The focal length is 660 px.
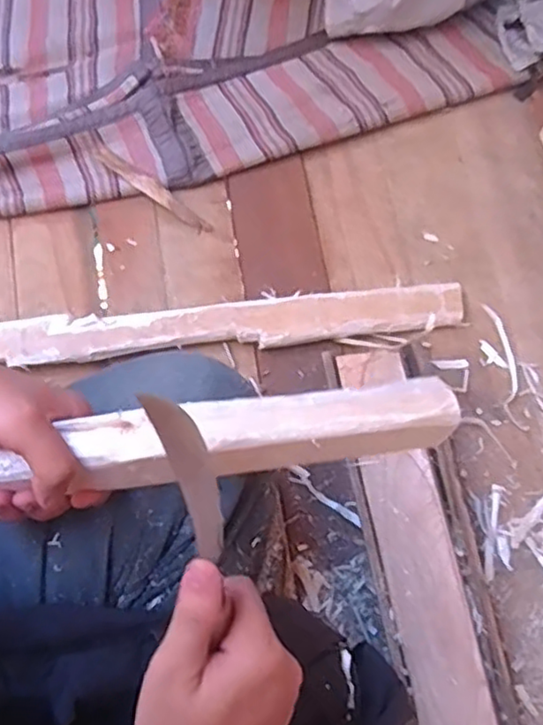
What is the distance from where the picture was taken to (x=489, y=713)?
1.666 ft

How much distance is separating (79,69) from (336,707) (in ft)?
2.291

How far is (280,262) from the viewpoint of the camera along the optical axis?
709 mm

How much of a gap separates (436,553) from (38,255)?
19.01 inches

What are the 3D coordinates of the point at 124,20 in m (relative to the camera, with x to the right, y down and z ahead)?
(-0.177, -0.389, 0.781)

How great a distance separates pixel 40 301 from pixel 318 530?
1.178ft

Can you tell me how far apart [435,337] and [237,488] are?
36.2cm

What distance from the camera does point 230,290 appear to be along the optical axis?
685 mm

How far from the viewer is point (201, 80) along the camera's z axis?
0.744 meters

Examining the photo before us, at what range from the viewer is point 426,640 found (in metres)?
0.537

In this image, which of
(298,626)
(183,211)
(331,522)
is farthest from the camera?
(183,211)

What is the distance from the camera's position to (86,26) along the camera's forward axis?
777 mm

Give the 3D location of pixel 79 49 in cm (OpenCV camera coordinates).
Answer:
(-22.5, -35.4, 76.6)

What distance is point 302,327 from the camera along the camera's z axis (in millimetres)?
656

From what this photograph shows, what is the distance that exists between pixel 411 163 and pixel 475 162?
70 mm

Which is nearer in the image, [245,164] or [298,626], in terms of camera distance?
[298,626]

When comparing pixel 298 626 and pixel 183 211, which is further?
pixel 183 211

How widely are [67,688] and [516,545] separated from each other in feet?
1.428

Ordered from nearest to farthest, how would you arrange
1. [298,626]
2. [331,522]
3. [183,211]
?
[298,626]
[331,522]
[183,211]

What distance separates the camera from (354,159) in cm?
75.3

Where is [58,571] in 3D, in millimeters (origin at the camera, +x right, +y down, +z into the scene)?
(-128, 126, 371)

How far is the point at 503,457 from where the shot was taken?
2.142ft
